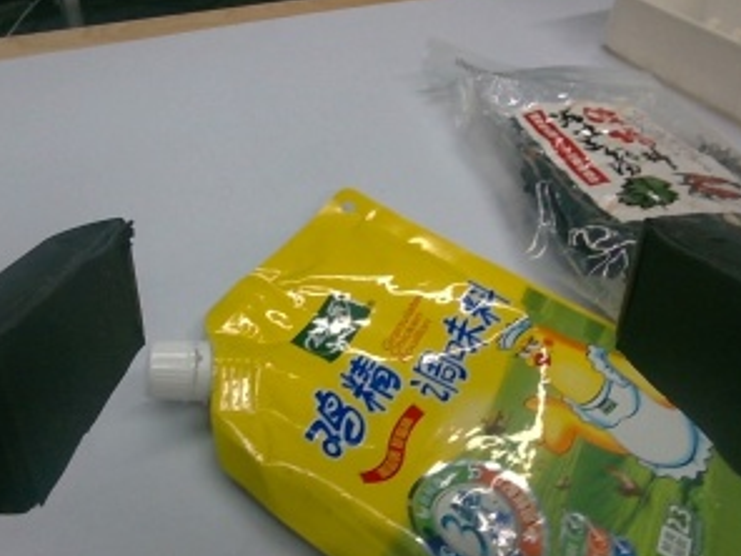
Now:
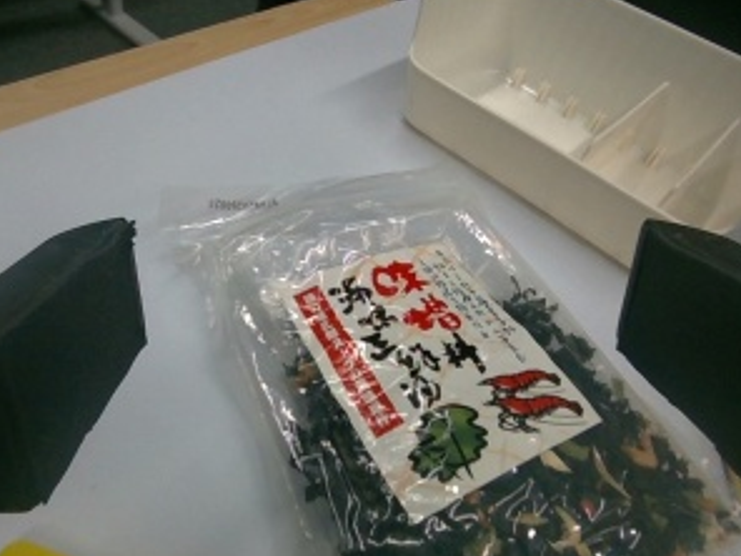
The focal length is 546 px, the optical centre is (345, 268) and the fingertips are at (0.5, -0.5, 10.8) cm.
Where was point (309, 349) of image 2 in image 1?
[534, 139]
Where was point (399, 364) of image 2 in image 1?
[606, 154]
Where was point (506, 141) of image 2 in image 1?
[700, 46]
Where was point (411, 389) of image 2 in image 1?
[617, 166]
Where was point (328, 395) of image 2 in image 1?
[550, 162]
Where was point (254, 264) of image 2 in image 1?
[493, 94]
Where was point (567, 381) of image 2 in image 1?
out of view
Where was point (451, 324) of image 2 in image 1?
[648, 143]
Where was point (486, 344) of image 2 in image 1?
[678, 157]
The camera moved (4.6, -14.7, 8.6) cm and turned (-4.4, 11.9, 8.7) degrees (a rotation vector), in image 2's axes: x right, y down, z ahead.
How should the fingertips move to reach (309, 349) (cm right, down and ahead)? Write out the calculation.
Match in image 1: (534, 139)
Lens distortion: small
With the camera's turn undone = (534, 139) rotated by (4.4, -11.9, -8.7) degrees = (393, 82)
Disparity in y = 82 - 349 = -267 px
Pixels from centre = 82 - 268 = -186 px
Depth = (focal length · move down - pixels from centre · move ahead) / disparity = (546 · (-14.7) - (-186) · 8.6) / (-267) = (-8026.2 - (-1599.6)) / (-267) = -6426.6 / (-267) = 24.1 cm
Right of the camera = (x - centre x) · depth / focal length = (309 - 345) · 24.1 / 546 = -1.6 cm
Down from the camera = (y - centre y) · depth / focal length = (349 - 268) · 24.1 / 546 = 3.6 cm
From the fingertips = (right, down, depth) - fingertips = (-1.6, 3.6, 24.1) - (0.5, -0.5, 10.8) = (-2.1, 4.1, 13.3) cm
Would the fingertips close on that exact spot? no
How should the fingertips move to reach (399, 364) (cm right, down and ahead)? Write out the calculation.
Match in image 1: (606, 154)
Lens distortion: small
With the camera's turn undone = (606, 154) rotated by (4.4, -11.9, -8.7) degrees = (460, 91)
Disparity in y = 91 - 364 = -273 px
Pixels from centre = 91 - 268 = -177 px
Depth = (focal length · move down - pixels from centre · move ahead) / disparity = (546 · (-14.7) - (-177) · 8.6) / (-273) = (-8026.2 - (-1522.2)) / (-273) = -6504 / (-273) = 23.8 cm
Right of the camera = (x - centre x) · depth / focal length = (399 - 345) · 23.8 / 546 = 2.4 cm
Down from the camera = (y - centre y) · depth / focal length = (364 - 268) · 23.8 / 546 = 4.2 cm
From the fingertips = (right, down, depth) - fingertips = (2.4, 4.2, 23.8) - (0.5, -0.5, 10.8) = (1.9, 4.7, 13.0) cm
Would the fingertips close on that exact spot? no
